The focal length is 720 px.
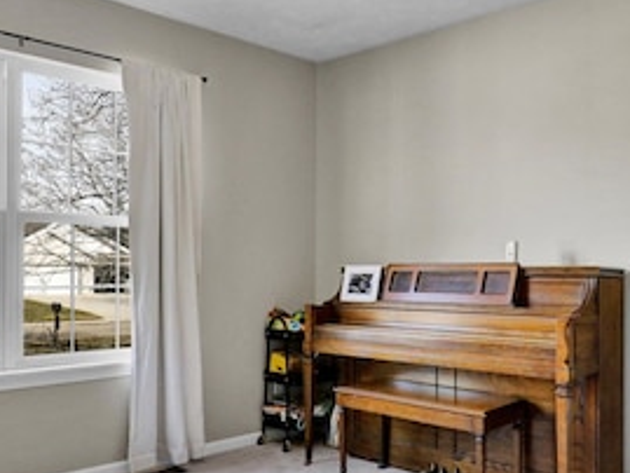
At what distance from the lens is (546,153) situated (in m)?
3.89

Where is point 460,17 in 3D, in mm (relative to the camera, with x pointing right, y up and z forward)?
(826, 1246, 4208)

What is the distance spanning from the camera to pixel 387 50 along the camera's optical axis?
4.69 m

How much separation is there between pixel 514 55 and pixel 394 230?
1253mm

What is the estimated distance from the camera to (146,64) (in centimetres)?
401

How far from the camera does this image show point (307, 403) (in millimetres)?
4125

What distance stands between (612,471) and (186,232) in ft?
8.26

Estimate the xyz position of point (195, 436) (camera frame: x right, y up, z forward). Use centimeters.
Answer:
(-69, -115, 409)

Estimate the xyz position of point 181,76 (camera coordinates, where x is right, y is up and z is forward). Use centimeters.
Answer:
(-77, 92, 419)

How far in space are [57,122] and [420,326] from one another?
218cm

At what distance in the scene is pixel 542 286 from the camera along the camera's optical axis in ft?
11.6

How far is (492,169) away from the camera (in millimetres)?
4110

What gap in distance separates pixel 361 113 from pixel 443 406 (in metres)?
2.22

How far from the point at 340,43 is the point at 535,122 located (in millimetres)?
1394

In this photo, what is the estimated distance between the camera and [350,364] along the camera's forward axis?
4.36m

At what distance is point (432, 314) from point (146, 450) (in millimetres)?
1704

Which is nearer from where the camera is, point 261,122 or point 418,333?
point 418,333

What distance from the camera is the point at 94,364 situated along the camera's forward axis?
381 centimetres

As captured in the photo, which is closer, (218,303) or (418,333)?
(418,333)

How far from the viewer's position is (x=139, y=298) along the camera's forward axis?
12.7 ft
